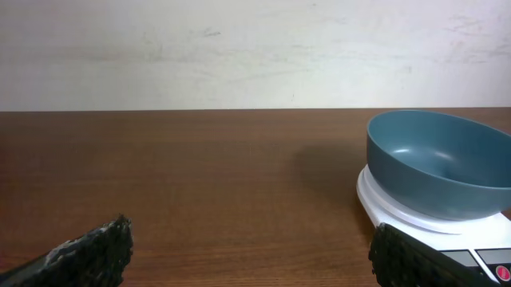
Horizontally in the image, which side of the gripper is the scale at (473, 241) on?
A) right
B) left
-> A) right
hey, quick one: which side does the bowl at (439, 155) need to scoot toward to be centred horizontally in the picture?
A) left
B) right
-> A) left
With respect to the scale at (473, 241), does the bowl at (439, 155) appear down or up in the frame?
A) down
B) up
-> B) up
